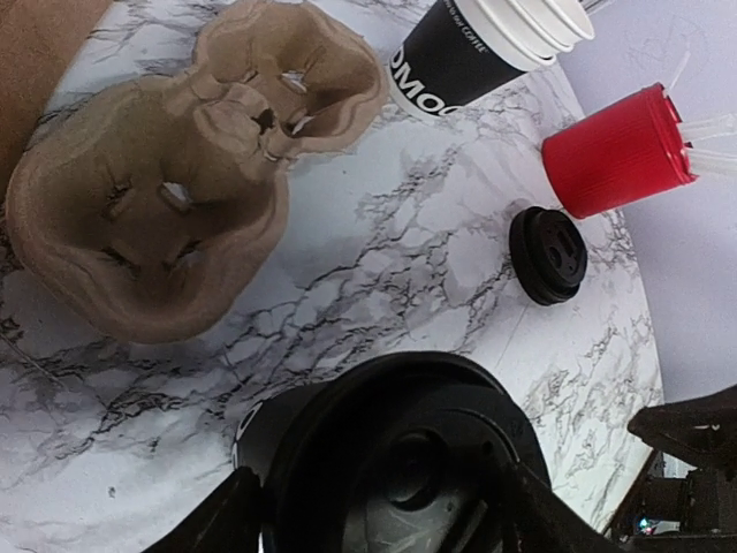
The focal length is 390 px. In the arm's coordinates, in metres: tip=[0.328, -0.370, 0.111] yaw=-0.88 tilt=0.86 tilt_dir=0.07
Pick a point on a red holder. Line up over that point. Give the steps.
Red holder: at (620, 156)
Where the gripper would land: (379, 486)
Gap right in the image: about 0.299 m
Gap up in the image: about 0.222 m
Image right, in the arm's axes = (cos(yaw), sin(yaw)) = (cos(-0.88), sin(-0.88)) = (0.637, -0.771)
Image up, in the arm's axes = (-sin(yaw), cos(yaw)) = (0.771, 0.637)
Move = gap right * image right + gap up * image up = 0.299 * (0.637, -0.771) + 0.222 * (0.771, 0.637) = (0.362, -0.089) m
Goal = tip + move = (0.328, -0.370) + (0.362, -0.089) = (0.690, -0.459) m
Length of the move = sqrt(0.362^2 + (-0.089)^2) = 0.373 m
Lined up to begin with (within 0.02 m)? 0.373 >= 0.02, so no
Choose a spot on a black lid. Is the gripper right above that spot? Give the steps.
Black lid: at (546, 242)
Where the gripper would land: (379, 486)
Gap right in the image: about 0.220 m
Gap up in the image: about 0.132 m
Image right, in the arm's axes = (cos(yaw), sin(yaw)) = (cos(-0.88), sin(-0.88)) = (0.637, -0.771)
Image up, in the arm's axes = (-sin(yaw), cos(yaw)) = (0.771, 0.637)
Move = gap right * image right + gap up * image up = 0.220 * (0.637, -0.771) + 0.132 * (0.771, 0.637) = (0.242, -0.086) m
Goal = tip + move = (0.328, -0.370) + (0.242, -0.086) = (0.570, -0.456) m
Length of the move = sqrt(0.242^2 + (-0.086)^2) = 0.257 m
Lined up (within 0.02 m)? 0.257 >= 0.02, so no
